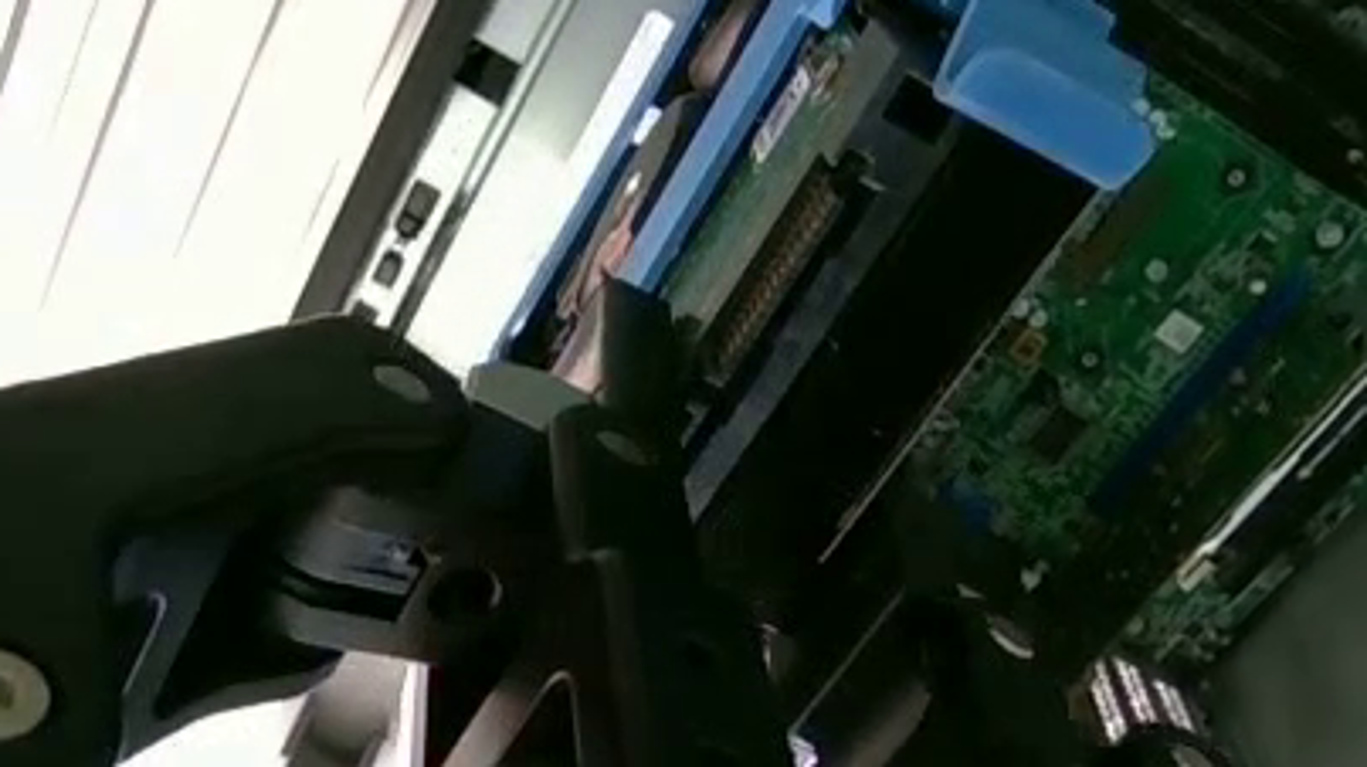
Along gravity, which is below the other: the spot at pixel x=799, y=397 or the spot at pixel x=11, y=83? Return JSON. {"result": "spot at pixel x=11, y=83"}
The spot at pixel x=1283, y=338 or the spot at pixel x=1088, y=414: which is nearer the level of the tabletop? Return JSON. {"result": "spot at pixel x=1088, y=414"}
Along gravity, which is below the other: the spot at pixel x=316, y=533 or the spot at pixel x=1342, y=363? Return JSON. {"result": "spot at pixel x=1342, y=363"}
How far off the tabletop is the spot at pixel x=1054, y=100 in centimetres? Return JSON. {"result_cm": 35}
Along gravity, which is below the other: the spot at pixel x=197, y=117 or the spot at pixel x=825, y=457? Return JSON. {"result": "spot at pixel x=197, y=117"}
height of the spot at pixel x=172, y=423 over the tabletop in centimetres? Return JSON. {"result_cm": 38}
